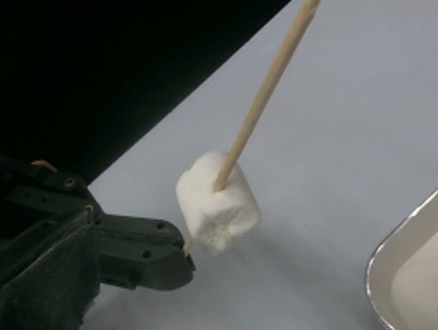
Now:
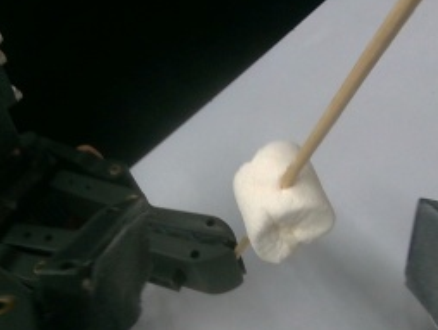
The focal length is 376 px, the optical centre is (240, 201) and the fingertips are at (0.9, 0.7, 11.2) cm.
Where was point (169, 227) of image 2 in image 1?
[123, 232]
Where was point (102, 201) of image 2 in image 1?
[57, 212]
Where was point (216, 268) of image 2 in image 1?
[167, 266]
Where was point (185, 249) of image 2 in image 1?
[138, 251]
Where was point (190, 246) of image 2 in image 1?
[143, 247]
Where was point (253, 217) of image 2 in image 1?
[193, 217]
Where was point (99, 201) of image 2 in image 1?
[54, 212]
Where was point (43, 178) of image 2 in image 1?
[0, 193]
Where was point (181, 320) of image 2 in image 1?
[143, 318]
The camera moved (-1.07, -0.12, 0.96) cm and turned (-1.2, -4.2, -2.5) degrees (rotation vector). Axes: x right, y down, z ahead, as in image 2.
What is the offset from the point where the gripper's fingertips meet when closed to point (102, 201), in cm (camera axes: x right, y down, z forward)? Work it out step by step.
Same point in image 1: (57, 212)
Lens distortion: small, but there's too little parallax to triangulate reliably
Depth ≈ 16.9 cm
Right of the camera = (x - centre x) · depth / focal length = (102 - 240) · 16.9 / 376 = -6.2 cm
Down from the camera = (y - centre y) · depth / focal length = (201 - 201) · 16.9 / 376 = 0.0 cm
From the fingertips = (right, down, depth) - fingertips = (-6.2, 0.0, 16.9) - (0.9, 0.7, 11.2) = (-7.1, -0.7, 5.7) cm
Would the fingertips close on that exact spot? no
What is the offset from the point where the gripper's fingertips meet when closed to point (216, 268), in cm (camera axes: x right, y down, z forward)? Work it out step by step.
Same point in image 1: (167, 266)
Lens distortion: small
Corrected for the turn = (167, 266) rotated by (1.2, 4.2, 2.5) degrees = (193, 255)
Disparity in x = 193 - 216 = -23 px
Pixels from centre = 193 - 240 = -47 px
Depth = (focal length · move right - pixels from centre · move ahead) / disparity = (376 · (-1.07) - (-47) · 0.96) / (-23) = (-402.32 - (-45.12)) / (-23) = -357.2 / (-23) = 15.5 cm
Right of the camera = (x - centre x) · depth / focal length = (216 - 240) · 15.5 / 376 = -1.0 cm
Down from the camera = (y - centre y) · depth / focal length = (268 - 201) · 15.5 / 376 = 2.8 cm
From the fingertips = (right, down, depth) - fingertips = (-1.0, 2.8, 15.5) - (0.9, 0.7, 11.2) = (-1.9, 2.1, 4.3) cm
Would the fingertips close on that exact spot? no
